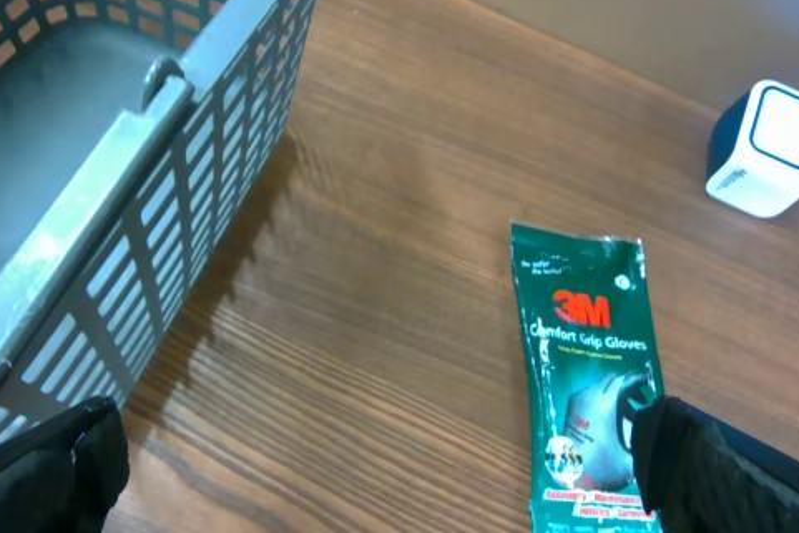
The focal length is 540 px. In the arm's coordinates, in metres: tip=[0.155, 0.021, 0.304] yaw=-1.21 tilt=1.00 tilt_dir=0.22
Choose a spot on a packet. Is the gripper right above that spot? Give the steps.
Packet: at (593, 372)
Where the gripper would land: (283, 514)
Error right in the picture: about 0.246 m
Error up in the picture: about 0.110 m
Picture right, in the arm's axes = (cos(yaw), sin(yaw)) = (cos(-1.21), sin(-1.21)) = (0.353, -0.936)
Picture up, in the arm's axes = (-sin(yaw), cos(yaw)) = (0.936, 0.353)
Move = error right * picture right + error up * picture up = 0.246 * (0.353, -0.936) + 0.110 * (0.936, 0.353) = (0.190, -0.191) m
New position = tip + move = (0.155, 0.021) + (0.190, -0.191) = (0.345, -0.170) m
Length of the move = sqrt(0.190^2 + (-0.191)^2) = 0.269 m
Lined up (within 0.02 m)? 0.269 >= 0.02, so no
